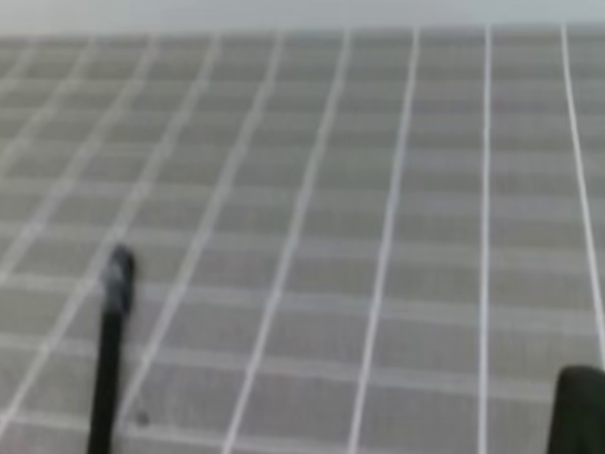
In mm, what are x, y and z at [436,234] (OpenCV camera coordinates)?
(63, 3, 378)

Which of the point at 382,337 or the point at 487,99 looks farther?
the point at 487,99

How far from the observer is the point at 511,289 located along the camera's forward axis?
35.1cm

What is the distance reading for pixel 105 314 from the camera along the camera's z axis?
337 mm

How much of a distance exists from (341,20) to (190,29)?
104mm

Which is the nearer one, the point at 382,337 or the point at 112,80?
the point at 382,337

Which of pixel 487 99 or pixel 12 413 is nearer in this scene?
pixel 12 413

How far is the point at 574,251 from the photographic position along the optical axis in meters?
0.37

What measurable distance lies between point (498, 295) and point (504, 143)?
11.6cm

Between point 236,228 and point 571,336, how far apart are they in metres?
0.16

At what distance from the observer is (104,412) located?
0.29m

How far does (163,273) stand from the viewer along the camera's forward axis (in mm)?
356

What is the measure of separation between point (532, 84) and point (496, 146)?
71mm

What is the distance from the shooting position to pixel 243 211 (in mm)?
392

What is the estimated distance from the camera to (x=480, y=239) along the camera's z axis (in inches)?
14.79

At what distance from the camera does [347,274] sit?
1.171ft

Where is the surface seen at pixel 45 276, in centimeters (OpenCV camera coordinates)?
(-11.5, 2.2, 35.5)

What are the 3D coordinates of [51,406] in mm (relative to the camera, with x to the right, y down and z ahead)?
(-94, 67, 299)

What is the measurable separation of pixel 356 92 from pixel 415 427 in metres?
0.24

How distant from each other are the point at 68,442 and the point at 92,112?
0.772ft

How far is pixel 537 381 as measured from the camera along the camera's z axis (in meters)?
0.31
